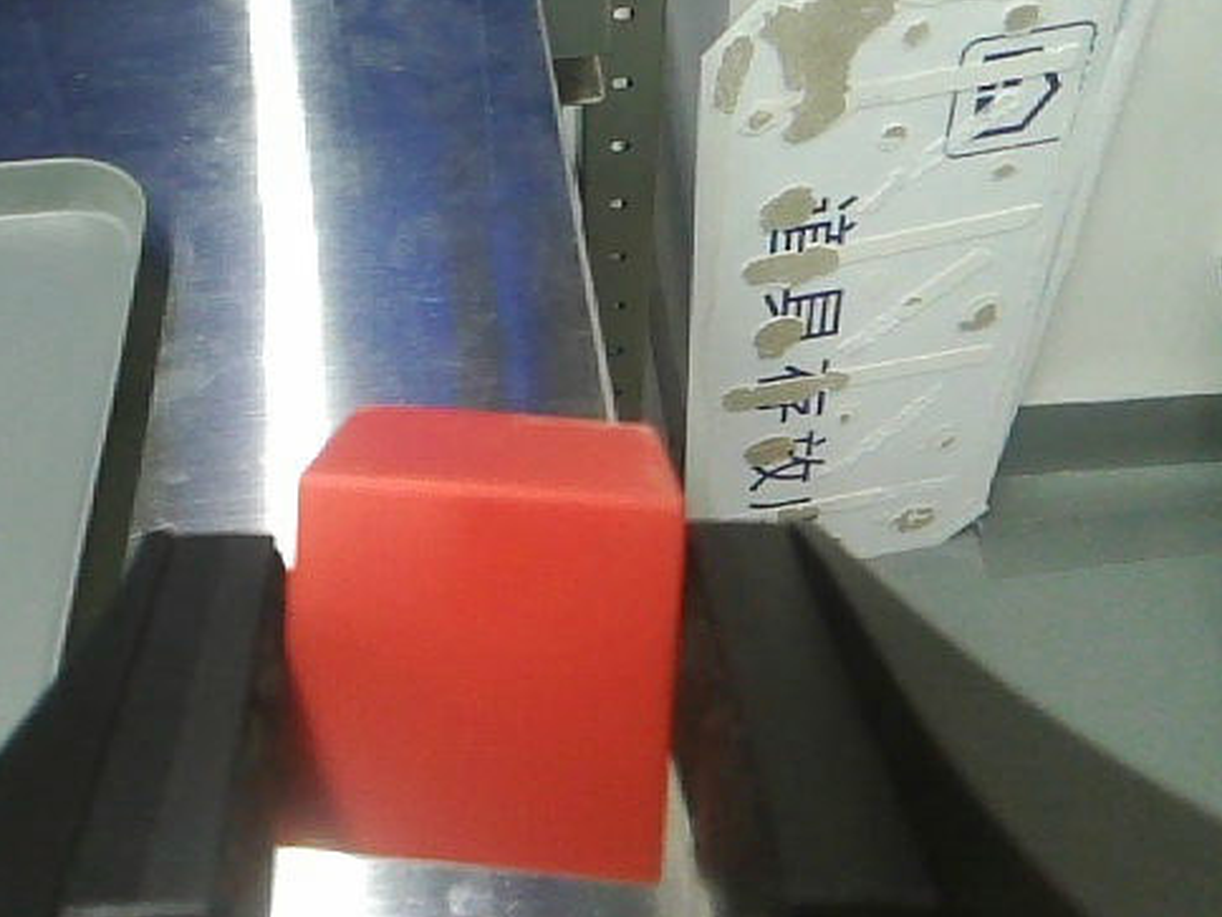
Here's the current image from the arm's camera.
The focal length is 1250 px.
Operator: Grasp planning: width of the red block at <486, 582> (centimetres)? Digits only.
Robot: 3.0
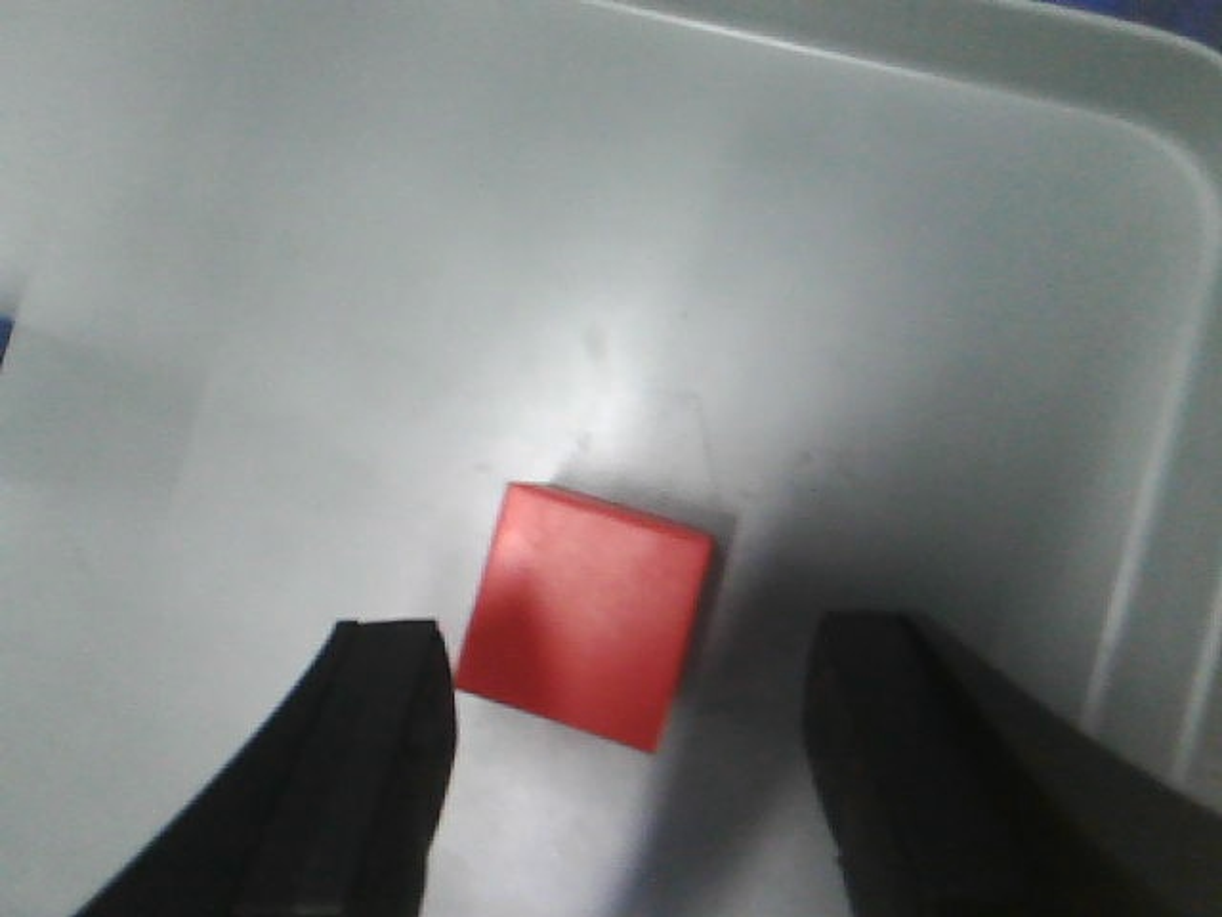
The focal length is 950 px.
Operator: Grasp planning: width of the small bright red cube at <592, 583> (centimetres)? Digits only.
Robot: 3.2
